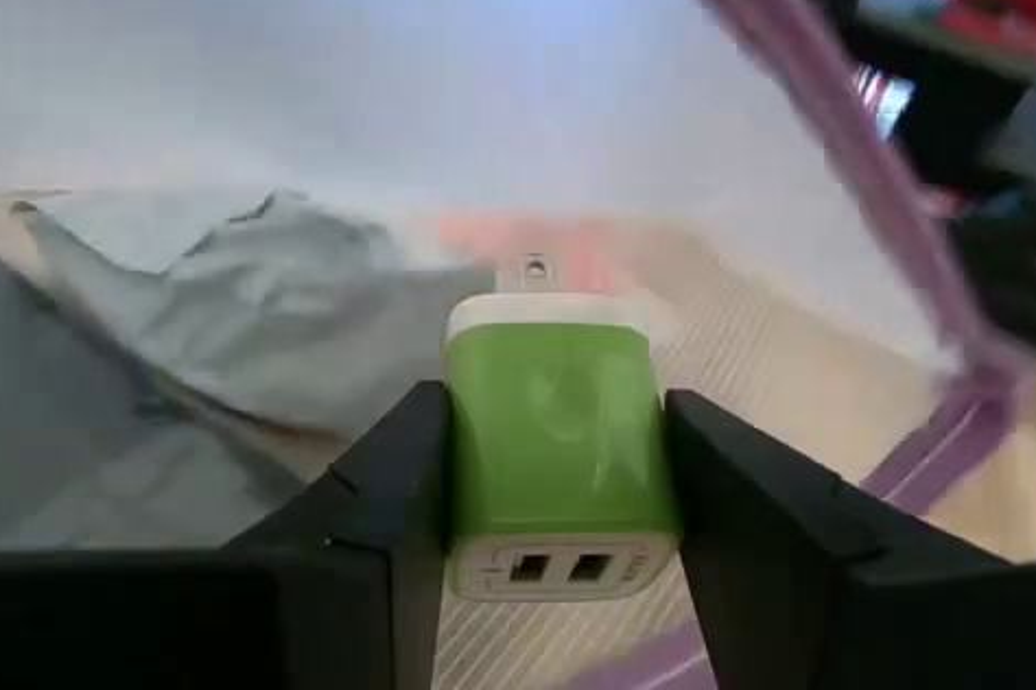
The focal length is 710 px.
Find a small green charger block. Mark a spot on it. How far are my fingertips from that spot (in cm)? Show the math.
Where the fingertips would meet: pixel (545, 428), depth: about 11.0 cm
Small green charger block: pixel (564, 494), depth: about 8.4 cm
Ahead = object depth - fingertip depth = 8.4 - 11.0 = -2.6 cm
Right of the fingertips: about 0.0 cm
Down from the fingertips: about 0.4 cm
Straight-line distance = sqrt(ahead^2 + right^2 + down^2) = sqrt((-2.6)^2 + 0.0^2 + 0.4^2) = 2.6 cm
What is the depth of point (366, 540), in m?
0.061
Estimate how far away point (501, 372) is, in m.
0.092
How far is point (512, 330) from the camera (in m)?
0.096
